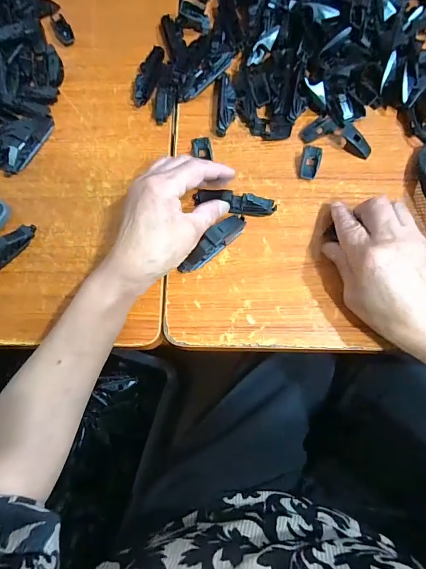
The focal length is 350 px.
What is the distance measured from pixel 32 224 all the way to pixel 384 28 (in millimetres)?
427

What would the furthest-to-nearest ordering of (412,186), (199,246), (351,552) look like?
(412,186) > (199,246) > (351,552)

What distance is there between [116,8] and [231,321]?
440mm

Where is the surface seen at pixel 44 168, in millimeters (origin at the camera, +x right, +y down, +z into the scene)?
(-188, -129, 395)

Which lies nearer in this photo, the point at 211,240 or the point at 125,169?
the point at 211,240

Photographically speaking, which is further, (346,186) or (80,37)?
(80,37)

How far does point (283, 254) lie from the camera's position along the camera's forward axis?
1.162 feet

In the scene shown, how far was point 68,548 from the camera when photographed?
0.659 meters

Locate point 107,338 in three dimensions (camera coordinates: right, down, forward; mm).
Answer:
(-89, 46, 296)

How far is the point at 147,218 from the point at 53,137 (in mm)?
200

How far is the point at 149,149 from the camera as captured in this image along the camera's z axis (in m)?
0.396

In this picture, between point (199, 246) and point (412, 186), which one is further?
point (412, 186)

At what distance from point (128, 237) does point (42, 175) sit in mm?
168

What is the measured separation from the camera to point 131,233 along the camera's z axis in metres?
0.300

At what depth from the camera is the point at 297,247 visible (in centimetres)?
35.6

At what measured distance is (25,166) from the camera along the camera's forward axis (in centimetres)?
39.1

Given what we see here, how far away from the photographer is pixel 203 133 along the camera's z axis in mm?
395

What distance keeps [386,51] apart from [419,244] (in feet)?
0.775

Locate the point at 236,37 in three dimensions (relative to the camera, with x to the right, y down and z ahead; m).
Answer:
(0.028, -0.301, 0.431)

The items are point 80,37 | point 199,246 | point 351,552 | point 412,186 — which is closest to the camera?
point 351,552

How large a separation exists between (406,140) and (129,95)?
0.320m

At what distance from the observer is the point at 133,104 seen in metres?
0.414

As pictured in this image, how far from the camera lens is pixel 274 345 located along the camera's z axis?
12.85 inches
